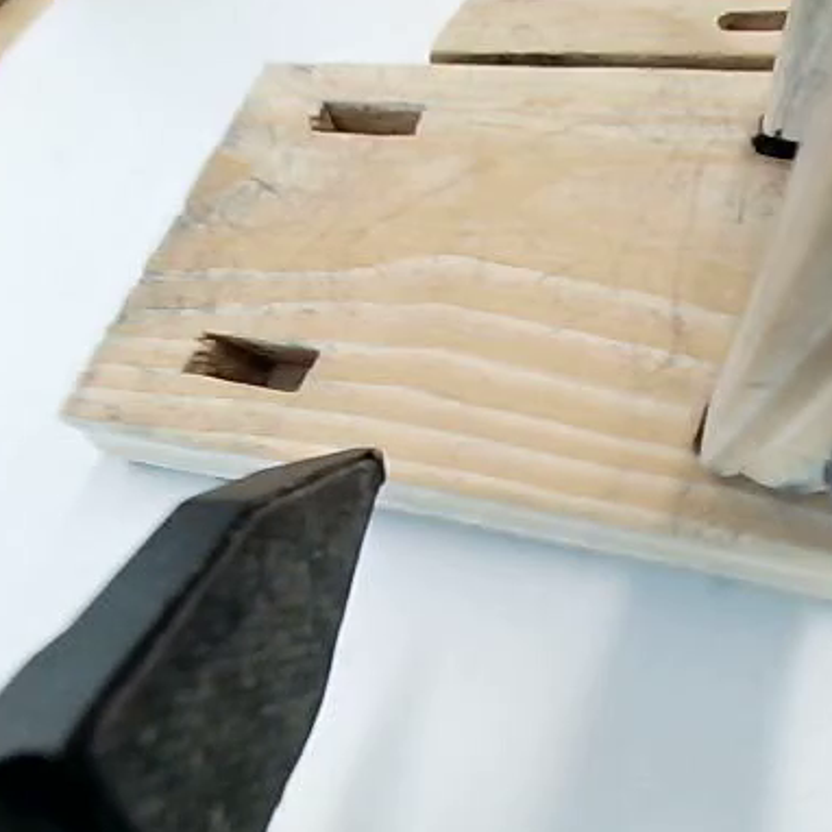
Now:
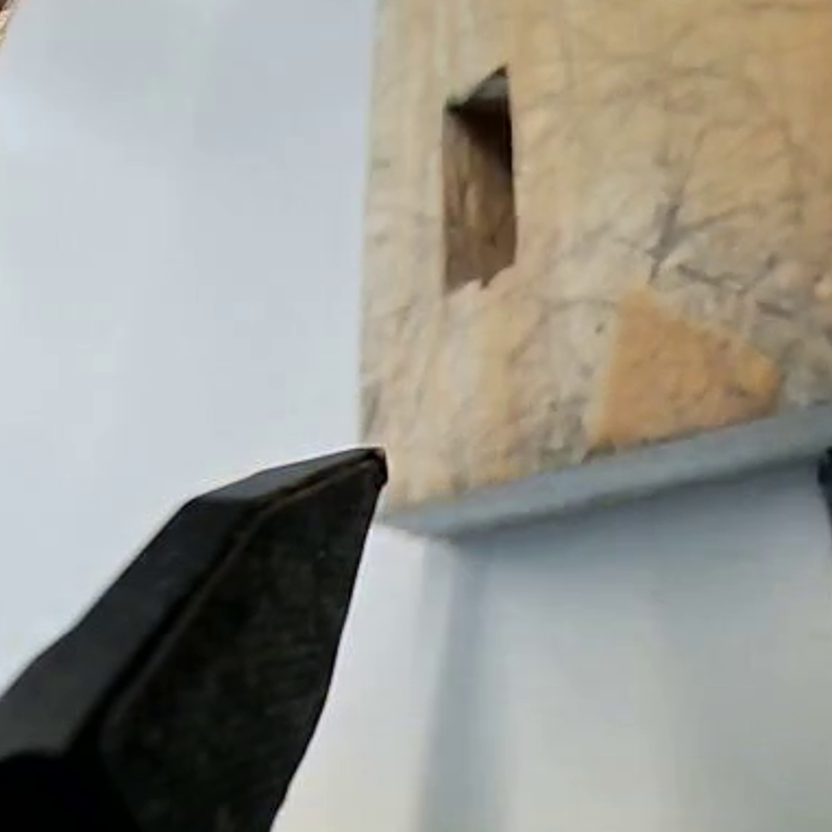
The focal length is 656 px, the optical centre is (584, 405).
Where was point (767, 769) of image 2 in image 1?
out of view
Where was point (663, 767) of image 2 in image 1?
out of view
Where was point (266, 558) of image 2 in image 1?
on the gripper
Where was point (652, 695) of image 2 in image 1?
out of view
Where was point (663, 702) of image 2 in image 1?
out of view
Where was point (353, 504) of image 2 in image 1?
on the gripper
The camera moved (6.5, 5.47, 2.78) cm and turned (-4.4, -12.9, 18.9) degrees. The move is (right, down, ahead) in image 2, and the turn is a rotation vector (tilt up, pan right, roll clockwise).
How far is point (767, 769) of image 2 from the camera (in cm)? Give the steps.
Match in image 1: out of view, so can't triangulate
Depth by eye ≈ 8.7 cm
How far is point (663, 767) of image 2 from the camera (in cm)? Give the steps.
Match in image 1: out of view, so can't triangulate
Depth by eye ≈ 9.3 cm
